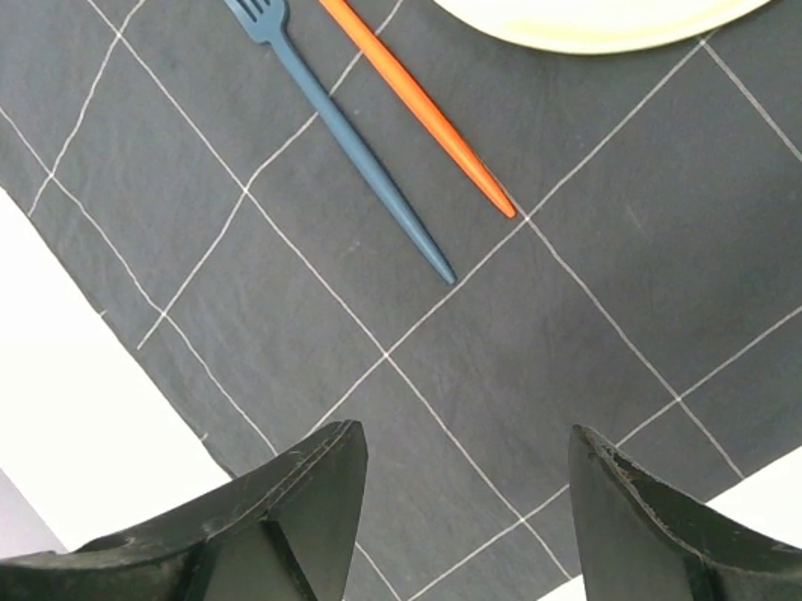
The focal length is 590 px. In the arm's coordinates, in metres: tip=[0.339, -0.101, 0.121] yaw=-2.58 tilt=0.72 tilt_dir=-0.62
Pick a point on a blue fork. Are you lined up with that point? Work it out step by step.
Blue fork: pixel (259, 26)
Going straight down, the gripper lands at: (555, 353)
Gap right in the picture ≈ -0.132 m
Gap up in the picture ≈ 0.135 m
Picture right, in the arm's axes = (cos(yaw), sin(yaw)) = (cos(-2.58), sin(-2.58)) = (-0.846, -0.533)
Picture up, in the arm's axes = (-sin(yaw), cos(yaw)) = (0.533, -0.846)
Move = gap right × picture right + gap up × picture up = -0.132 × (-0.846, -0.533) + 0.135 × (0.533, -0.846) = (0.184, -0.044) m
New position = tip + move = (0.339, -0.101) + (0.184, -0.044) = (0.523, -0.145) m
Length of the move = √(0.184² + (-0.044)²) = 0.189 m
Lined up (within 0.02 m)? 0.189 ≥ 0.02, so no
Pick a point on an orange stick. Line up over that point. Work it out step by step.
Orange stick: pixel (379, 56)
Going straight down, the gripper lands at: (555, 353)
Gap right in the picture ≈ -0.073 m
Gap up in the picture ≈ 0.118 m
Picture right, in the arm's axes = (cos(yaw), sin(yaw)) = (cos(-2.58), sin(-2.58)) = (-0.846, -0.533)
Picture up, in the arm's axes = (-sin(yaw), cos(yaw)) = (0.533, -0.846)
Move = gap right × picture right + gap up × picture up = -0.073 × (-0.846, -0.533) + 0.118 × (0.533, -0.846) = (0.125, -0.061) m
New position = tip + move = (0.339, -0.101) + (0.125, -0.061) = (0.464, -0.162) m
Length of the move = √(0.125² + (-0.061)²) = 0.139 m
Lined up before moving (within 0.02 m)? 0.139 ≥ 0.02, so no
